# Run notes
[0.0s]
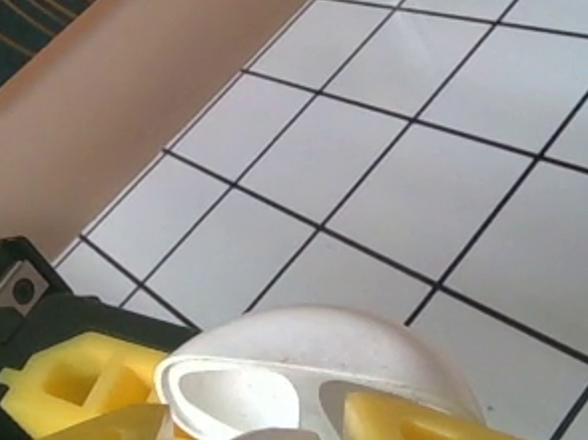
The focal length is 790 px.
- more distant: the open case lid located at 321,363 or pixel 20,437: Pixel 20,437
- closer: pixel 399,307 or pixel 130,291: Pixel 399,307
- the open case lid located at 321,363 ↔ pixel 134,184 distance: 57.1 cm
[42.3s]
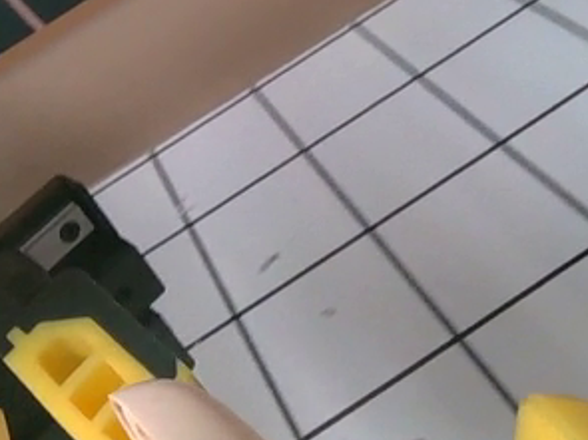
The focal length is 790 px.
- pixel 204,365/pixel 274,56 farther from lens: Pixel 274,56
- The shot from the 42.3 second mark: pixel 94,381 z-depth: 16.4 cm
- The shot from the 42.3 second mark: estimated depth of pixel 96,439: 15.6 cm
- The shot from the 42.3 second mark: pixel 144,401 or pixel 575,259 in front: Pixel 144,401
